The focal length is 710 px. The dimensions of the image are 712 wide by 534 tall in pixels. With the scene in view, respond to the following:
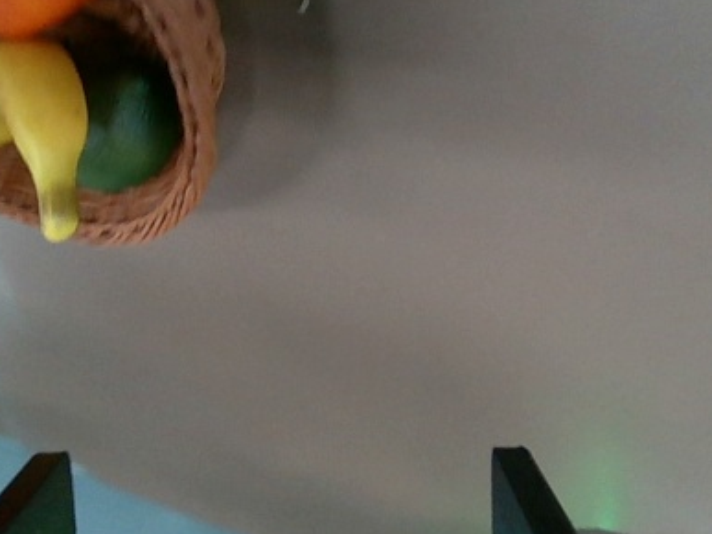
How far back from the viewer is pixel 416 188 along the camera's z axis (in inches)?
15.78

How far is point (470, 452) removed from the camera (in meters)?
0.560

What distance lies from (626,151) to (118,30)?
271 mm

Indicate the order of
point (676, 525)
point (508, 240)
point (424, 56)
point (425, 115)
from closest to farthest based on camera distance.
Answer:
point (424, 56) < point (425, 115) < point (508, 240) < point (676, 525)

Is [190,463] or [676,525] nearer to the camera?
[676,525]

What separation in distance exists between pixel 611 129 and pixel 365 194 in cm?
14.2

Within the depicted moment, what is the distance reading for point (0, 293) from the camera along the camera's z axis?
2.140ft

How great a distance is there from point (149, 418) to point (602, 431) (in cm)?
43.3

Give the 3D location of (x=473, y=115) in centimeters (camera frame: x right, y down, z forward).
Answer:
(5.9, -7.7, 35.7)

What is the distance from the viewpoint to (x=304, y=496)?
28.03 inches

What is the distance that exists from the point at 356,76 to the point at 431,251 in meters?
0.120

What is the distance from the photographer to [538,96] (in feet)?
1.109

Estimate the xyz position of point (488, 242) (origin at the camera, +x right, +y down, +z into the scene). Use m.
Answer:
(0.075, -0.015, 0.410)

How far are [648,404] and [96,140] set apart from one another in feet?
1.190

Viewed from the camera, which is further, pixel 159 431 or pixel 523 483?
pixel 159 431

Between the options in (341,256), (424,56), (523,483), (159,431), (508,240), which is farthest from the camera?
(159,431)

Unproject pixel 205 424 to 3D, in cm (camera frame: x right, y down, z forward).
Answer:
(-14.2, 14.7, 68.2)

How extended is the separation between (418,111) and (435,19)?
0.172 feet

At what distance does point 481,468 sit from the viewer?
571 mm

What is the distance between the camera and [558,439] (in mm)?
512

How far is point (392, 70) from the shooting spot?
1.161 feet

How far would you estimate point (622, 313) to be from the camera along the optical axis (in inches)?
16.28

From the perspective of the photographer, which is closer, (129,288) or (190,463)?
(129,288)
